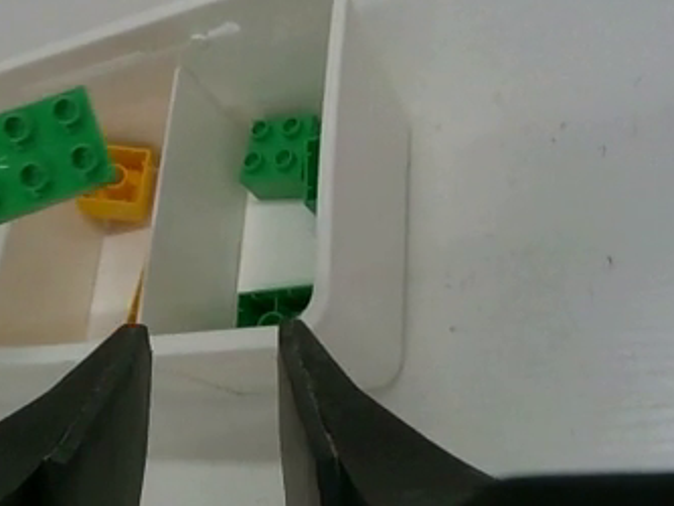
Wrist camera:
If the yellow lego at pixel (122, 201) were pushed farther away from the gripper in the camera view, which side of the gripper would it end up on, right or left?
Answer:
left
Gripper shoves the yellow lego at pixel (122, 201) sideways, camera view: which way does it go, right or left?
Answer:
left
